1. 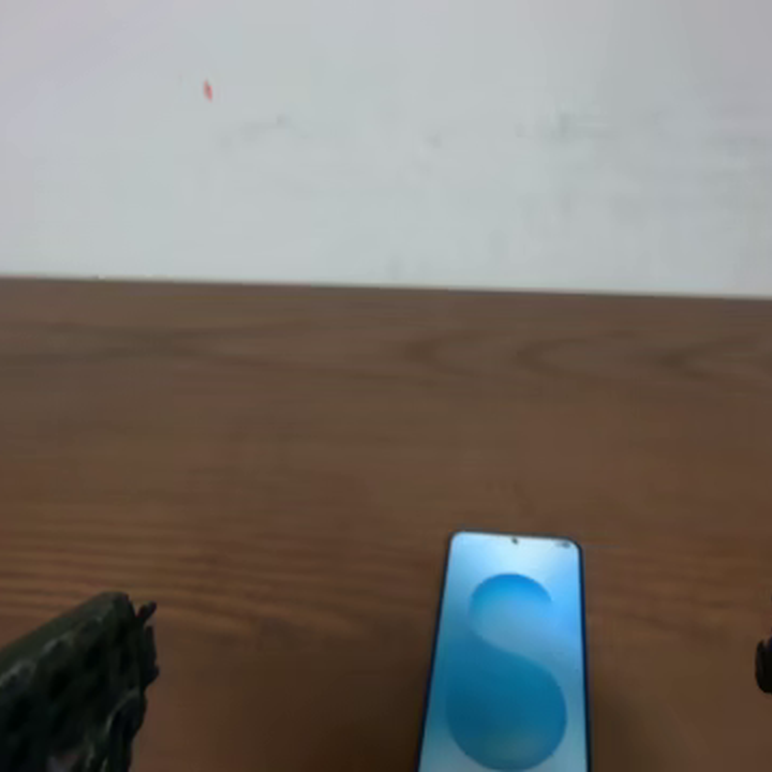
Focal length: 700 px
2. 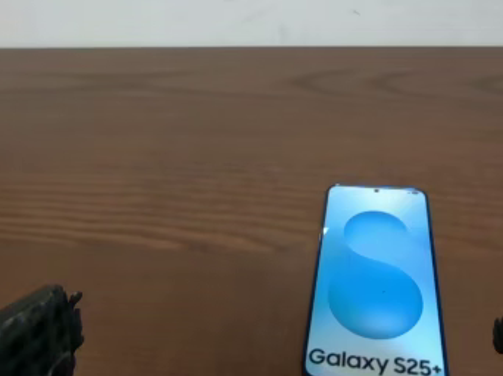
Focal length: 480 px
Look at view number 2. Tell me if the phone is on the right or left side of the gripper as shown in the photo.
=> right
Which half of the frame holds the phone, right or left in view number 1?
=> right
